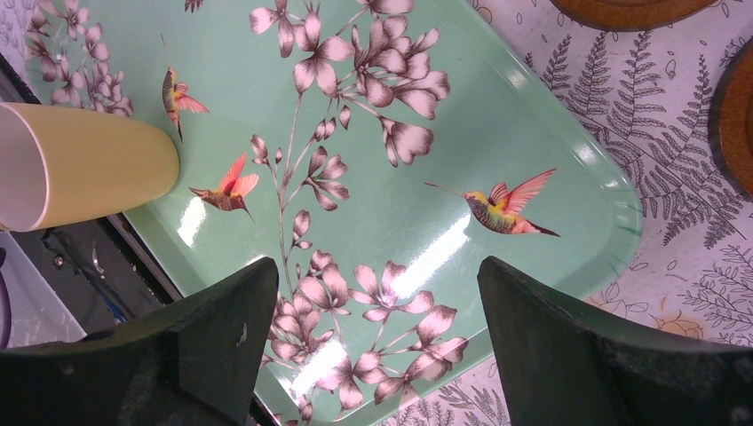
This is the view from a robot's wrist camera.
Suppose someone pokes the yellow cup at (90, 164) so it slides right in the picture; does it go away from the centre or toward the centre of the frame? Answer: Toward the centre.
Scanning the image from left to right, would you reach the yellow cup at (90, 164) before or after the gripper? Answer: Before.
